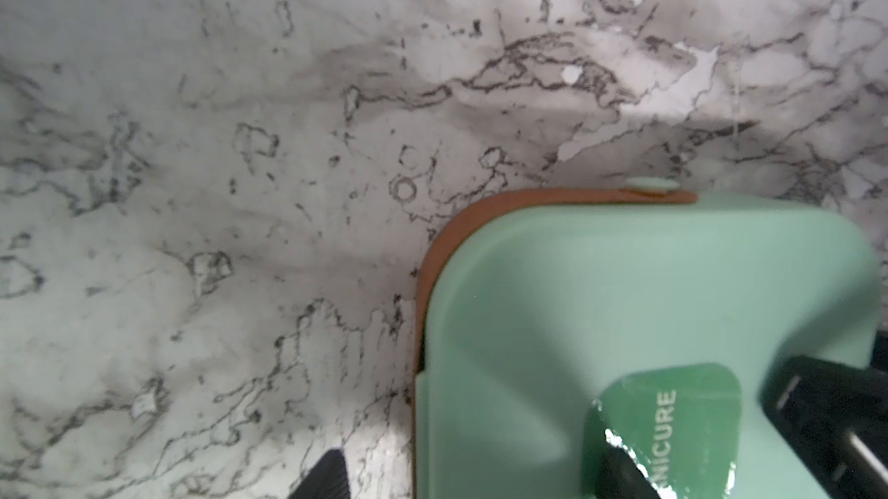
(1) Please say distance from gripper finger tip until the mint-green plastic case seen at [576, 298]. I need it in inches. Number only.
Solution: 1.8
